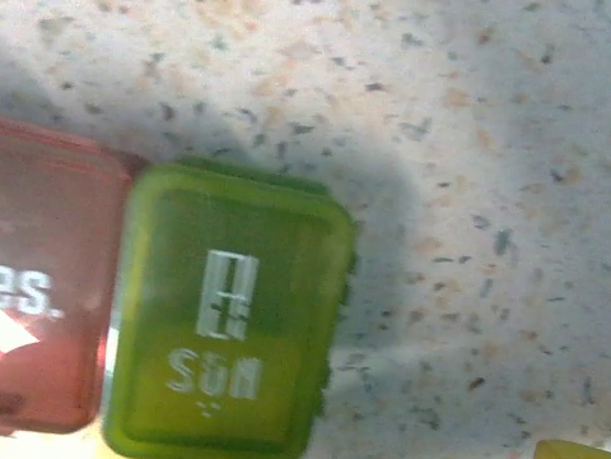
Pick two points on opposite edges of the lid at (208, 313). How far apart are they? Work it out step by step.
Actual span ~ 2.7 cm
Edge pixels: (119, 302), (332, 330)
Span in the image = sqrt((332 - 119)**2 + (330 - 302)**2) = 215 px
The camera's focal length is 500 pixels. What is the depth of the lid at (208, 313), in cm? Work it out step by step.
Distance = focal length * actual span / span in the image = 500 * 2.7 / 215 = 6.3 cm
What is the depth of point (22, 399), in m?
0.065
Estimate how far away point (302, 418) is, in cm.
7.1
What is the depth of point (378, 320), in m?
0.095
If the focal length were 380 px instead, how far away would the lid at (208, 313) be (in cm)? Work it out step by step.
Distance = focal length * actual span / span in the image = 380 * 2.7 / 215 = 4.8 cm
